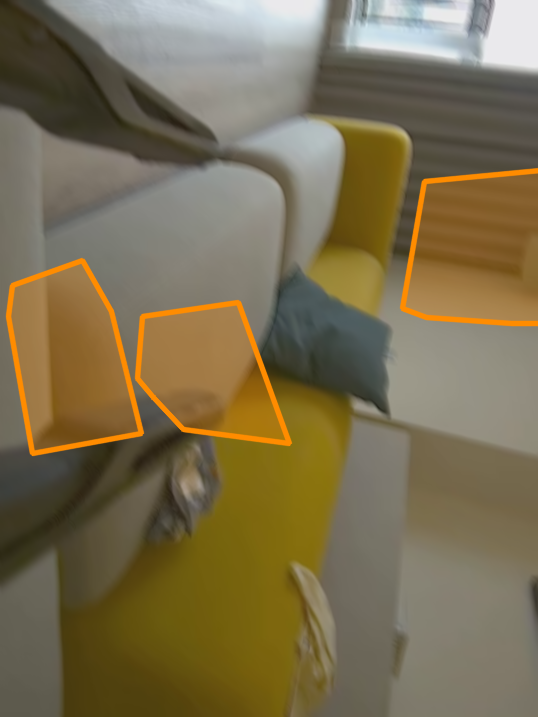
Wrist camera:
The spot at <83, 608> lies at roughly 0.97 m from the camera.
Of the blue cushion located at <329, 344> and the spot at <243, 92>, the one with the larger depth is the spot at <243, 92>.
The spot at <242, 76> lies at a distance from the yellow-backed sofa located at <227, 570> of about 1.61 m.
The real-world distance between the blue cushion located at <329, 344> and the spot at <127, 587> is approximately 0.87 m.
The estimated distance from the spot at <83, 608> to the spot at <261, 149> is 1.30 m.
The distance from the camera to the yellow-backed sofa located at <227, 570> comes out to 1.11 m.
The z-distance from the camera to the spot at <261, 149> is 1.71 m.
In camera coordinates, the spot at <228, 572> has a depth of 1.11 m.
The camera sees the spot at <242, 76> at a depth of 1.93 m.
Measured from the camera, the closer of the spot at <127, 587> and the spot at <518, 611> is the spot at <127, 587>.
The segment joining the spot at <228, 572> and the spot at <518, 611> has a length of 1.23 m.
